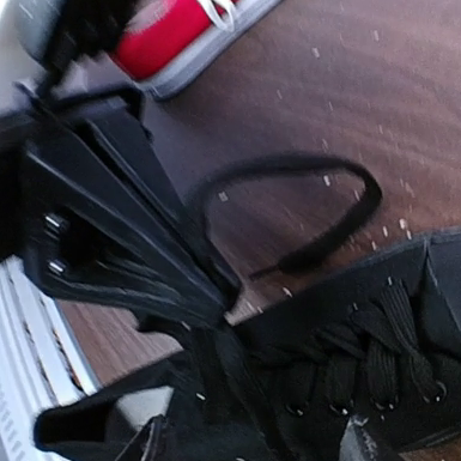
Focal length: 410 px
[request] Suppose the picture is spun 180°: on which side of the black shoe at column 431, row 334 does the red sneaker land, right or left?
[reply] right
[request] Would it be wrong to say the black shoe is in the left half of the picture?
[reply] yes
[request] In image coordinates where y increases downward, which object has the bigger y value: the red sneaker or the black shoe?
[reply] the black shoe
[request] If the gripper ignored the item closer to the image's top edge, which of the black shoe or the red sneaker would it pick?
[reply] the black shoe
